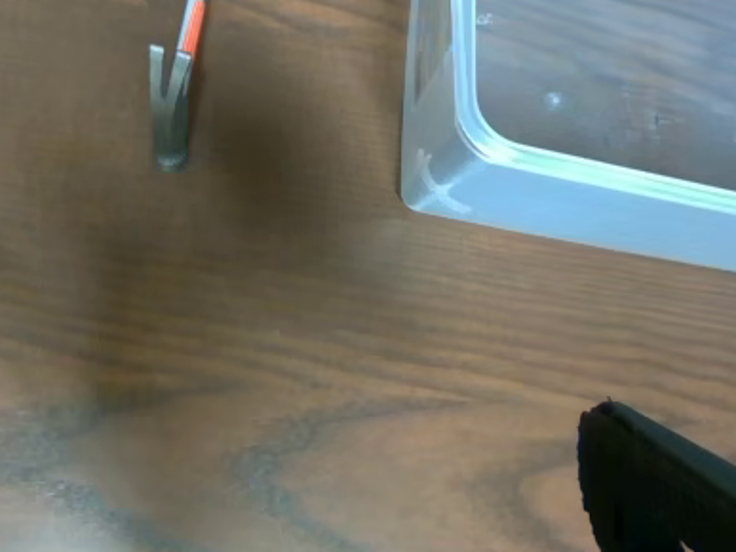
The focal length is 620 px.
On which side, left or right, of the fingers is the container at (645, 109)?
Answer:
Right
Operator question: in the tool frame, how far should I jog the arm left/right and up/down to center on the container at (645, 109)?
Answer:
Right 8.1 inches, down 1.1 inches
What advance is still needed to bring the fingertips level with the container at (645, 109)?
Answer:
Around 10.5 inches
